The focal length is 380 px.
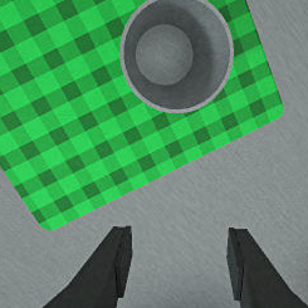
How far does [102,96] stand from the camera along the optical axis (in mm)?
380

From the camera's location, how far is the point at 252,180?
41.9 cm

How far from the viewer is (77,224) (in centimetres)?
41.1

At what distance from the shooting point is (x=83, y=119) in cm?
38.4

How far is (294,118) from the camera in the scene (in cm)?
40.6

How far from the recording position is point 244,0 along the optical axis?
0.372m

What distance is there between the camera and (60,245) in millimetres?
415

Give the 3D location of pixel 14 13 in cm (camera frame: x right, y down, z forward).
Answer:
(-12.3, -12.4, 35.6)

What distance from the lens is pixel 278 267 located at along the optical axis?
17.69 inches

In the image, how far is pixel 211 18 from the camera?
30.0 centimetres
